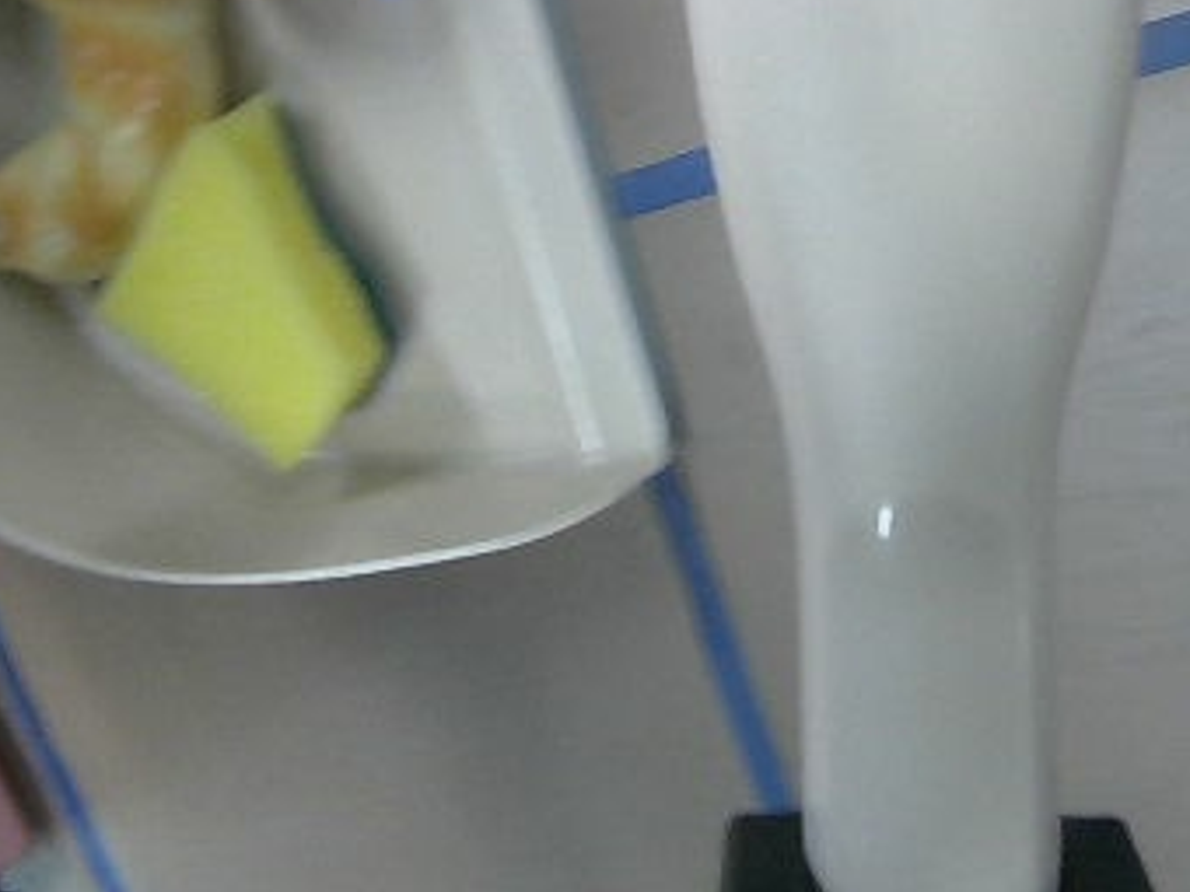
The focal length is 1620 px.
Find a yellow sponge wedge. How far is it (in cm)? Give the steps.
Pixel: (232, 285)
Endpoints: (159, 185), (376, 373)
Size in the image = sqrt((376 - 159)**2 + (373 - 185)**2) = 287 px
Real size ~ 6.4 cm
Distance from the camera = focal length * real size / size in the image = 1620 * 6.4 / 287 = 36.1 cm
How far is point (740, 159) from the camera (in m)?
0.134
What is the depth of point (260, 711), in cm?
44.6
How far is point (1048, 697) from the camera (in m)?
0.137
